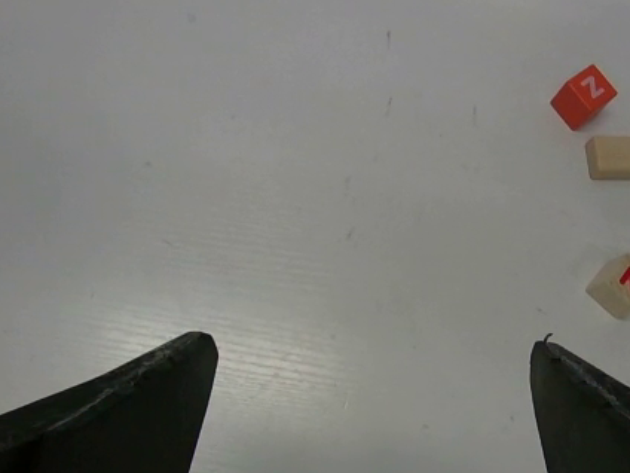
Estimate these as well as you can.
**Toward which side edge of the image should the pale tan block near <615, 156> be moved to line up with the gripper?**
left

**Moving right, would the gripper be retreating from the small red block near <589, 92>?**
no

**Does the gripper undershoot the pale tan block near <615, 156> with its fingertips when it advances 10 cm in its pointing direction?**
yes

